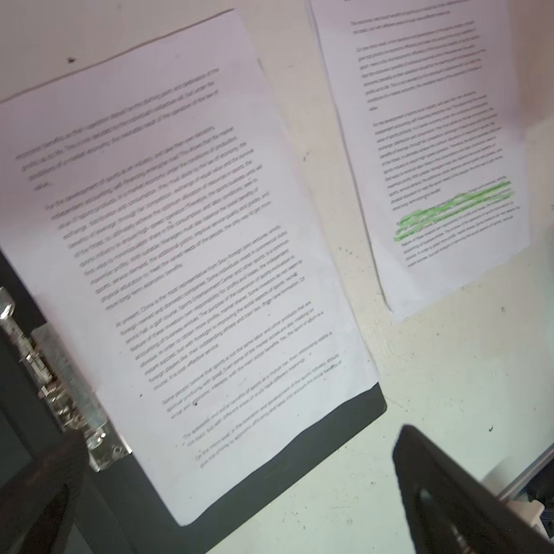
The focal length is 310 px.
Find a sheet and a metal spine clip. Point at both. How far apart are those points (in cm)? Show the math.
Sheet: at (132, 183), depth ≈ 21.3 cm
Metal spine clip: at (49, 358), depth ≈ 18.2 cm
Offset across the image ≈ 11.2 cm
Depth offset = 21.3 - 18.2 = 3.1 cm
Total distance = √(offset across the image² + depth offset²) = √(11.2² + 3.1²) = 11.6 cm
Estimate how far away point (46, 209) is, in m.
0.199
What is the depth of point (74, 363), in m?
0.191
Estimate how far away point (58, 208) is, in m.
0.201
